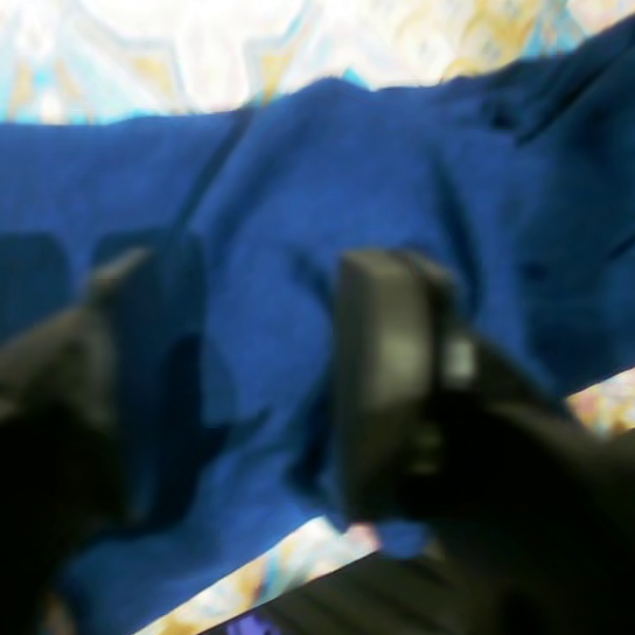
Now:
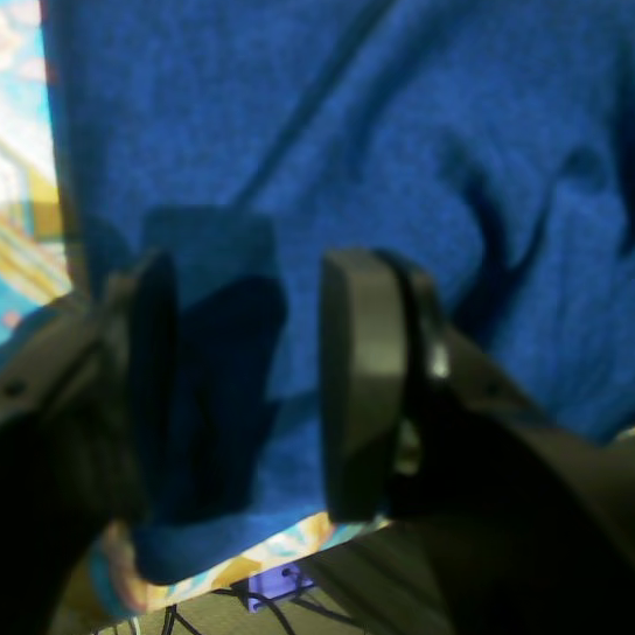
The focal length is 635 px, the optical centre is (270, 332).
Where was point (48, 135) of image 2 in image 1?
out of view
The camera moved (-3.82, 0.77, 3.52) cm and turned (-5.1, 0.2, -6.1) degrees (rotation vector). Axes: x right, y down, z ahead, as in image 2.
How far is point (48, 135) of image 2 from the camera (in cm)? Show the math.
Same point in image 1: out of view, so can't triangulate
Depth ≈ 15.8 cm
